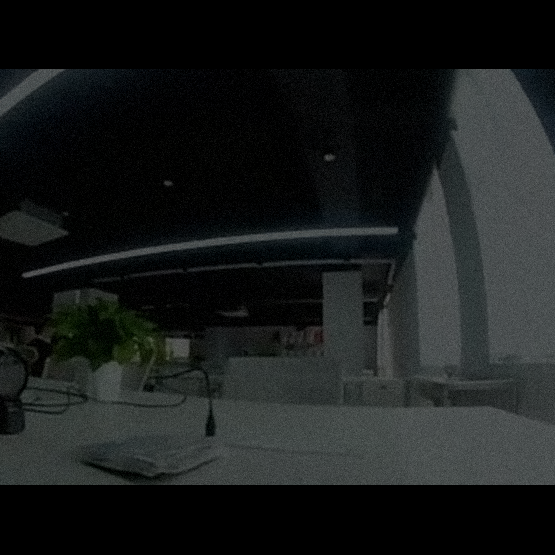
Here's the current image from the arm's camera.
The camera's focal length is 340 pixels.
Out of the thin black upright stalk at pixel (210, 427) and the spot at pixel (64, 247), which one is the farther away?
The spot at pixel (64, 247)
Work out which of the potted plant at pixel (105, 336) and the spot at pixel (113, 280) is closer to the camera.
The potted plant at pixel (105, 336)
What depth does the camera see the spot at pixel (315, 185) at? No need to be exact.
About 3.4m
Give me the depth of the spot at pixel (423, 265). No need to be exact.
About 3.8m
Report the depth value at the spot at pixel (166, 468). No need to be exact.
About 0.3m
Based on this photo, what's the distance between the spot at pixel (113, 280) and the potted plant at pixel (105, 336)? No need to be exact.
About 4.7m
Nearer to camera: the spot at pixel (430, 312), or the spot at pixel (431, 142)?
The spot at pixel (431, 142)
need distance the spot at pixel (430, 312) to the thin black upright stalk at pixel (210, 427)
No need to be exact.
About 3.4m
